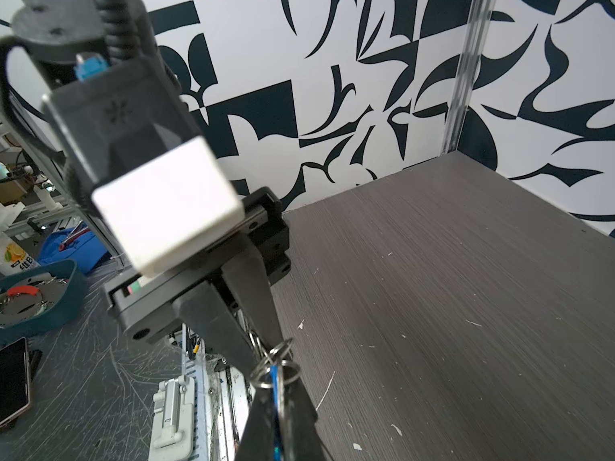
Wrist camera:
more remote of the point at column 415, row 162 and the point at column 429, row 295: point at column 415, row 162
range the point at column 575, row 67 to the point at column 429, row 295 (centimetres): 50.3
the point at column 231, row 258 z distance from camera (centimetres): 12.8
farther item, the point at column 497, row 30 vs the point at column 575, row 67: point at column 497, row 30
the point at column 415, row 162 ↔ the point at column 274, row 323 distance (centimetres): 90.7
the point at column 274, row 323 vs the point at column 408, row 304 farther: point at column 408, row 304
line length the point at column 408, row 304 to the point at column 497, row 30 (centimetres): 64.7
